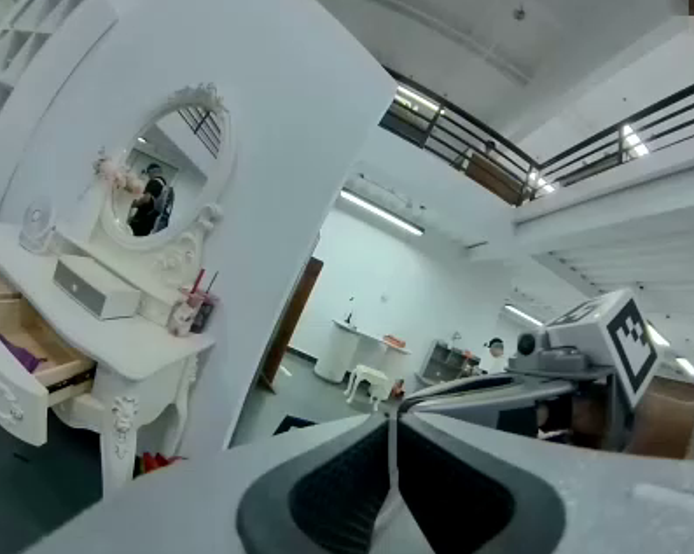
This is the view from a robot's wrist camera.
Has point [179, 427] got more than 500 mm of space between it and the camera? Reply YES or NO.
YES
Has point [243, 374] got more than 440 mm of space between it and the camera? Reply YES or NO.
YES
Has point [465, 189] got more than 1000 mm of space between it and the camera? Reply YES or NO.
YES
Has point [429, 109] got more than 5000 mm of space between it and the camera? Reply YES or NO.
NO
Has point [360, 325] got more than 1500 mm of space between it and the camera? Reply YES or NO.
YES
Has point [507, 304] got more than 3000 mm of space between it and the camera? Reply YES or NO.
YES
